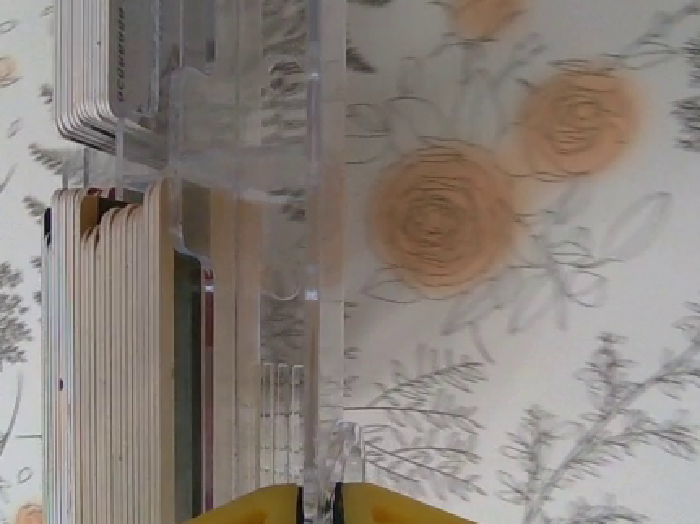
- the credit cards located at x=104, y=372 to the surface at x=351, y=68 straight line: 114 millimeters
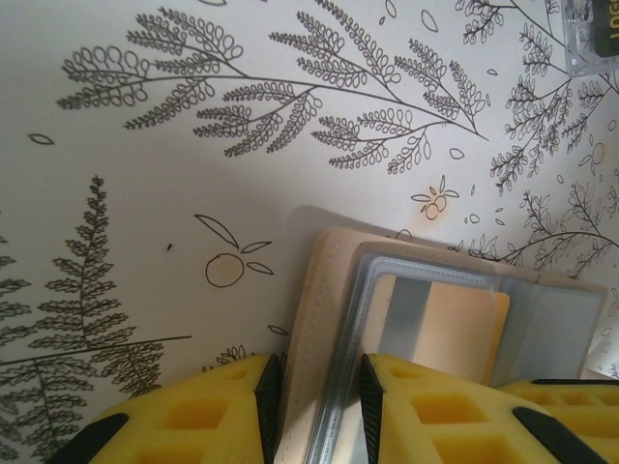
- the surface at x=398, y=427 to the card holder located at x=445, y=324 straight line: 56 millimeters
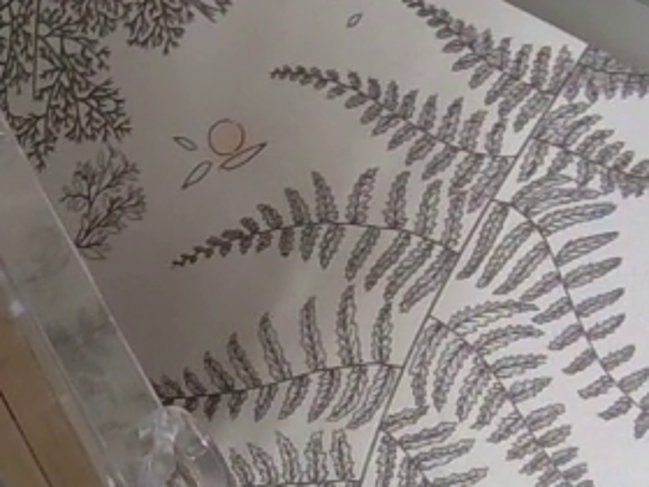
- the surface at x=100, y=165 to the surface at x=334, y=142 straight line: 49 millimeters
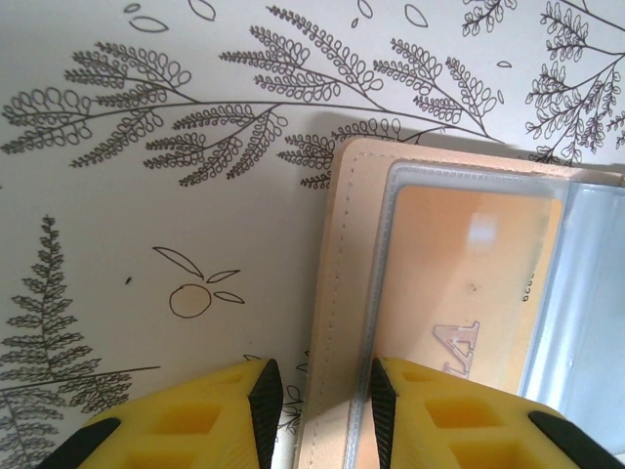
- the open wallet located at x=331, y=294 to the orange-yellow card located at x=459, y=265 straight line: 38 millimeters
